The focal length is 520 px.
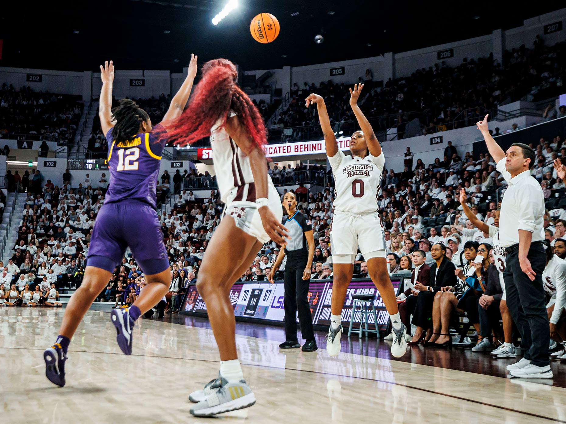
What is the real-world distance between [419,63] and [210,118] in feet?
87.4

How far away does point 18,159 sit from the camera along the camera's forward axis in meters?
28.2

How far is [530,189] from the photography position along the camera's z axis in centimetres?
426

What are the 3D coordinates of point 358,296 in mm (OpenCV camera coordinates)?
(1167, 1308, 7958)

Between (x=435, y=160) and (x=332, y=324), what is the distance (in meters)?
15.6

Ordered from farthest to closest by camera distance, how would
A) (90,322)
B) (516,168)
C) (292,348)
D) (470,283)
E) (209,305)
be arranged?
1. (90,322)
2. (470,283)
3. (292,348)
4. (516,168)
5. (209,305)

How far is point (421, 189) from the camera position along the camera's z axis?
57.7 ft

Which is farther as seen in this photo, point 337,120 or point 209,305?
point 337,120

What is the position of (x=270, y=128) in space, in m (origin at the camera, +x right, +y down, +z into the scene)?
(-0.63, -4.41, 27.26)

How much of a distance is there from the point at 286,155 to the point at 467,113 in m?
8.60

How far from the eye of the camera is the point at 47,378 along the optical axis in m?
3.39

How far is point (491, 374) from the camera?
428 cm

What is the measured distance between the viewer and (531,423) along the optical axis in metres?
2.51

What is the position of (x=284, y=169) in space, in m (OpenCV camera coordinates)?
(0.06, -2.09, 25.63)

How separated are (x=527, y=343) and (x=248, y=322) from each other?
7.54m

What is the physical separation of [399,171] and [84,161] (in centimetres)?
1593

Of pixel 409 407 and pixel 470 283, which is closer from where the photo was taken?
pixel 409 407

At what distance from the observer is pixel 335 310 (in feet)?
16.5

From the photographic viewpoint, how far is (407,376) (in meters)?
3.98

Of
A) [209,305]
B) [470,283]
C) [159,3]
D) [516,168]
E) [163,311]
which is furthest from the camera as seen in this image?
[159,3]

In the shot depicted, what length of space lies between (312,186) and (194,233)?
629cm

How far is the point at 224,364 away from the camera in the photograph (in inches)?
109
